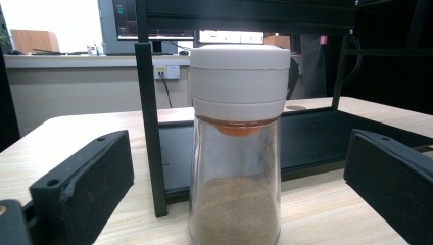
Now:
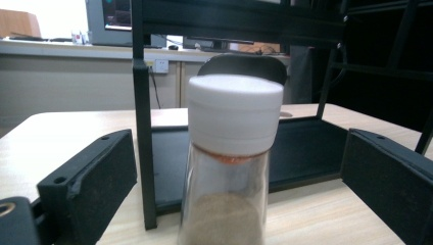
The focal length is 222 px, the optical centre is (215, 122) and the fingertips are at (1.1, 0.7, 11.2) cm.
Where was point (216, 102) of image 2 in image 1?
[218, 64]
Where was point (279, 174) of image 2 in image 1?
[293, 161]
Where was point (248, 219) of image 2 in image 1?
[261, 200]
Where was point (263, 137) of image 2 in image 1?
[272, 101]
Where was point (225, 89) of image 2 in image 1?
[227, 48]
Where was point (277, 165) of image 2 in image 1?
[291, 154]
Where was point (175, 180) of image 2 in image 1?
[185, 169]
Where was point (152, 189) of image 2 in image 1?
[162, 178]
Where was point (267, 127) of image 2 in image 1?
[275, 90]
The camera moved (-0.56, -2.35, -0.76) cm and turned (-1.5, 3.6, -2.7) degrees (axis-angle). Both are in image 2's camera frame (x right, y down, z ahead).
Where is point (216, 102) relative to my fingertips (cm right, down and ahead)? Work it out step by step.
Same point in image 1: (218, 64)
Lens distortion: small
Corrected for the turn = (218, 64) rotated by (1.5, -3.6, 2.7) degrees = (207, 58)
Parallax in y = 58 - 102 = -44 px
Pixels from centre = 58 - 122 = -64 px
Depth = (focal length × move down - pixels from centre × move ahead) / parallax = (222 × (-2.35) - (-64) × (-0.76)) / (-44) = (-521.7 - 48.64) / (-44) = -570.34 / (-44) = 13.0 cm
Right of the camera = (x - centre x) × depth / focal length = (216 - 215) × 13.0 / 222 = 0.1 cm
Down from the camera = (y - centre y) × depth / focal length = (102 - 122) × 13.0 / 222 = -1.2 cm
From the fingertips = (right, down, depth) - fingertips = (0.1, -1.2, 13.0) - (1.1, 0.7, 11.2) = (-1.0, -1.9, 1.8) cm
Would the fingertips close on that exact spot? no
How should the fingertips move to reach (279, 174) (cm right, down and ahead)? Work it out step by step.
Same point in image 1: (293, 161)
Lens distortion: small
Corrected for the turn = (293, 161) rotated by (1.5, -3.6, 2.7) degrees = (276, 158)
Parallax in y = 158 - 174 = -16 px
Pixels from centre = 158 - 122 = 36 px
Depth = (focal length × move down - pixels from centre × move ahead) / parallax = (222 × (-2.35) - 36 × (-0.76)) / (-16) = (-521.7 - (-27.36)) / (-16) = -494.34 / (-16) = 30.9 cm
Right of the camera = (x - centre x) × depth / focal length = (279 - 215) × 30.9 / 222 = 8.9 cm
Down from the camera = (y - centre y) × depth / focal length = (174 - 122) × 30.9 / 222 = 7.2 cm
From the fingertips = (right, down, depth) - fingertips = (8.9, 7.2, 30.9) - (1.1, 0.7, 11.2) = (7.8, 6.5, 19.7) cm
Would the fingertips close on that exact spot? no
